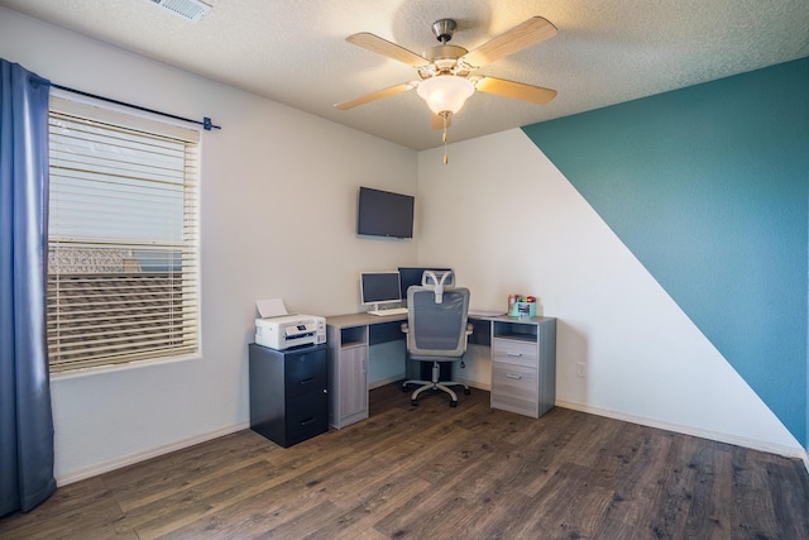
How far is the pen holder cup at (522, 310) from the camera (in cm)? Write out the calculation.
Edges: (509, 313), (536, 313)
True span ≈ 25.6 cm
Span in pixels = 536 − 509 = 27 px
Focal length ≈ 400 px
Distance from the camera = focal length × true span / span in pixels = 400 × 25.6 / 27 = 379.3 cm
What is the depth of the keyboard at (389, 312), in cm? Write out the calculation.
Edges: (368, 314), (407, 310)
True span ≈ 39.5 cm
Span in pixels = √((407 − 368)² + (314 − 310)²) = 39 px
Distance from the camera = focal length × true span / span in pixels = 400 × 39.5 / 39 = 405.1 cm
